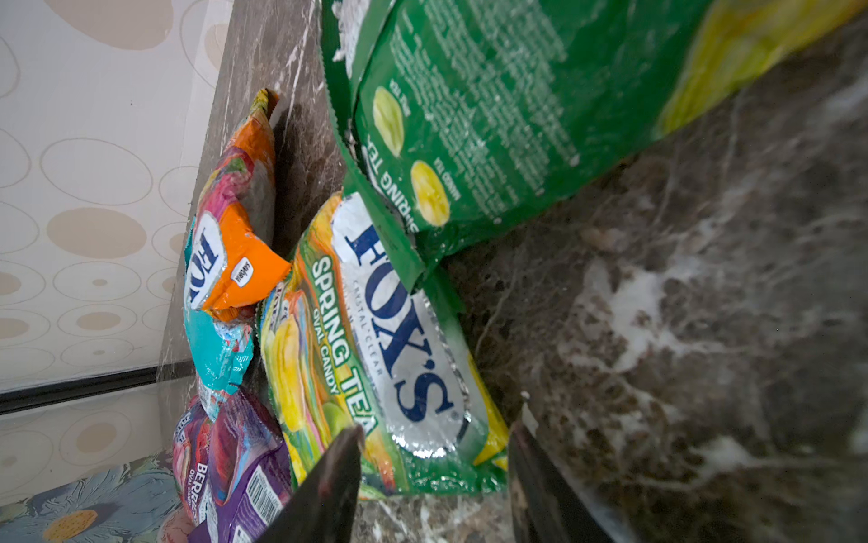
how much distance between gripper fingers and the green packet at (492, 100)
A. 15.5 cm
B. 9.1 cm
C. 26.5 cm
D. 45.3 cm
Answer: B.
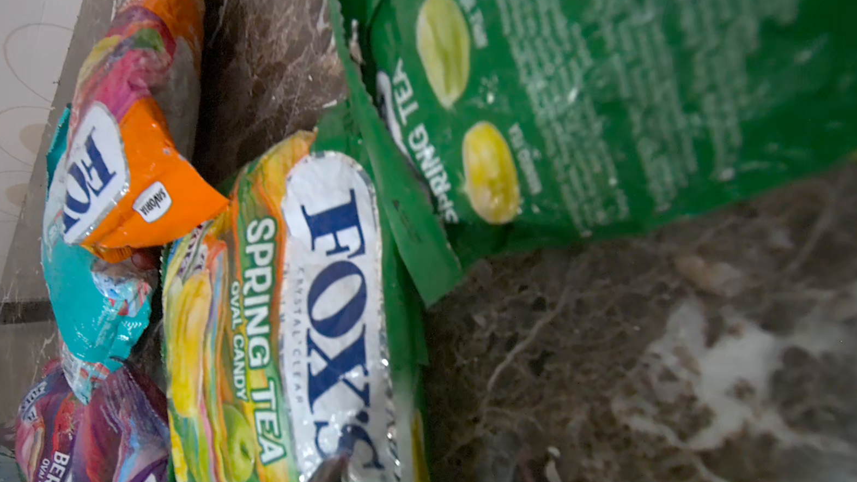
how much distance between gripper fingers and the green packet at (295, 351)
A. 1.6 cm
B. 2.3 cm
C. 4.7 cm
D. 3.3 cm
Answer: C.
